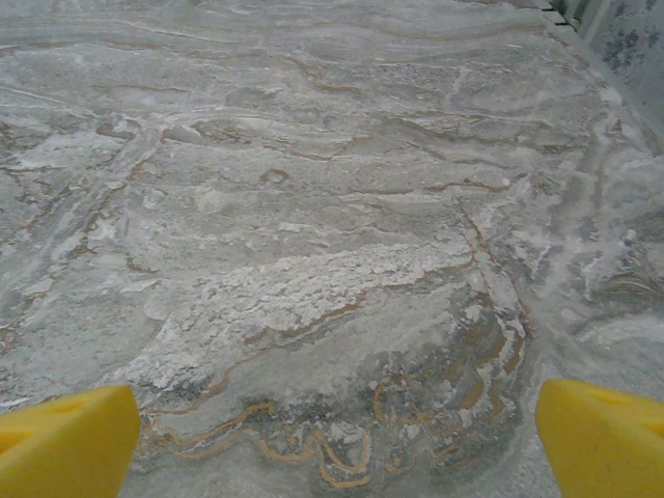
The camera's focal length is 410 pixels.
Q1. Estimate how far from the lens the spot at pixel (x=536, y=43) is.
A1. I'd say 12.3 in.

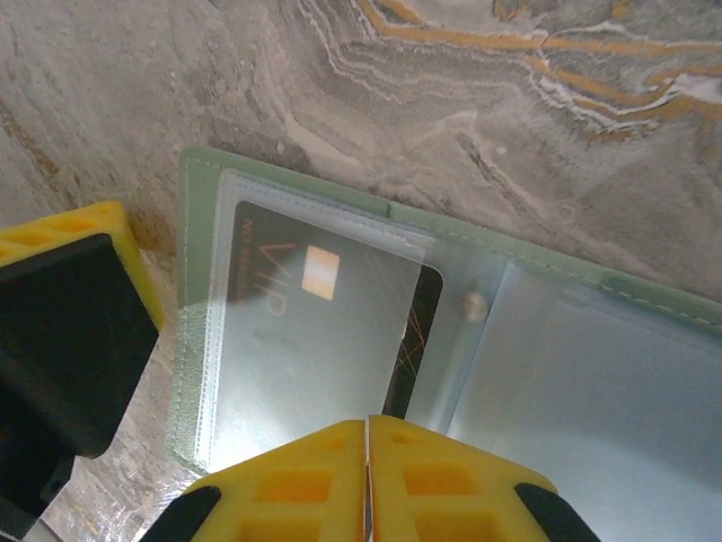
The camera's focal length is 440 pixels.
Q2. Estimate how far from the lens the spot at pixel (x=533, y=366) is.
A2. I'd say 3.6 in.

